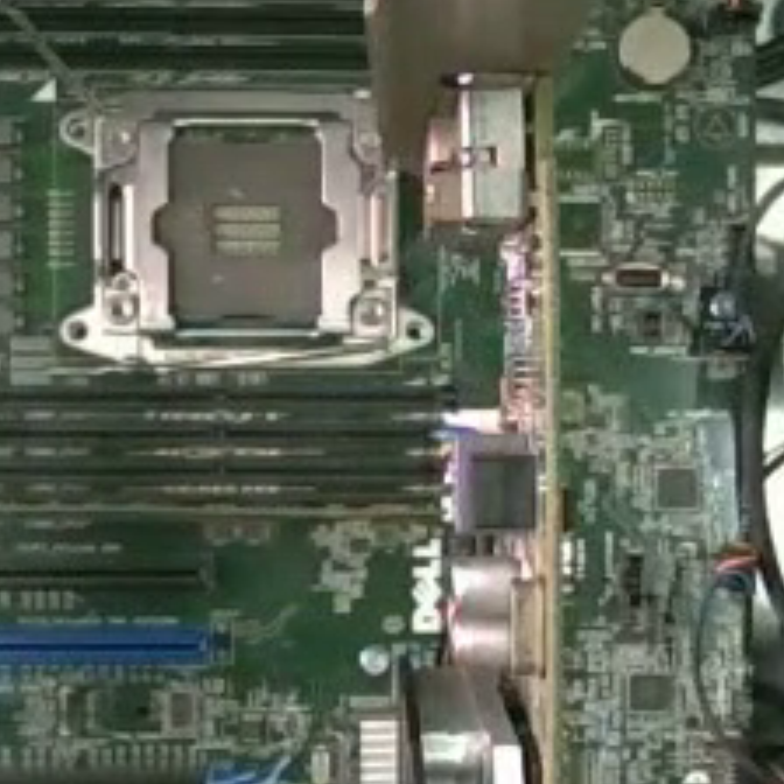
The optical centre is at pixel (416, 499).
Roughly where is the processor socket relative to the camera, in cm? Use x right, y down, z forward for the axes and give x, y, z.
(-4.7, -7.7, 38.4)
